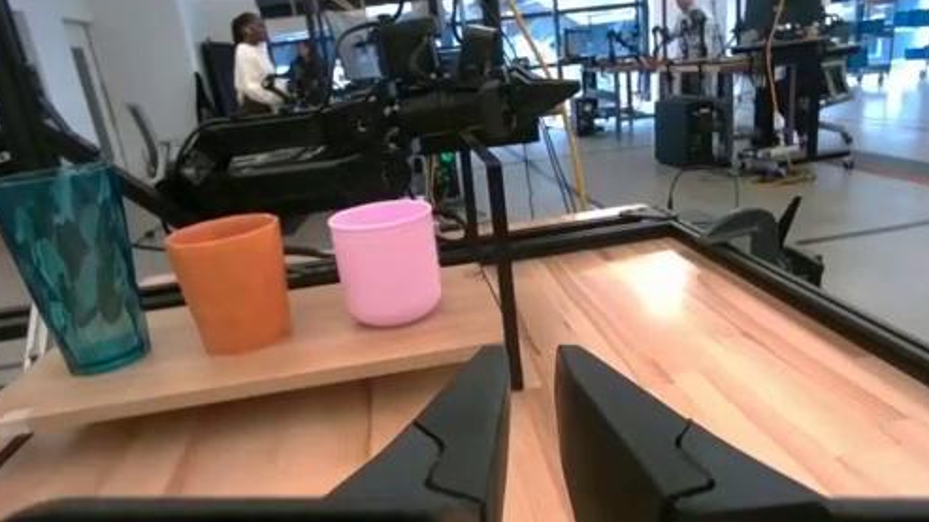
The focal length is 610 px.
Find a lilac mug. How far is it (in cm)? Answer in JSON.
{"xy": [389, 261], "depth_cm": 48.1}
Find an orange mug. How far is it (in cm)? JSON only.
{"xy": [234, 279], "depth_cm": 46.6}
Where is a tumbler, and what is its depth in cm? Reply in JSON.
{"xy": [72, 270], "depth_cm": 45.8}
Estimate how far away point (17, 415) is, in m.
0.432
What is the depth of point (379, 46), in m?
0.680
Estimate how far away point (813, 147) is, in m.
4.021
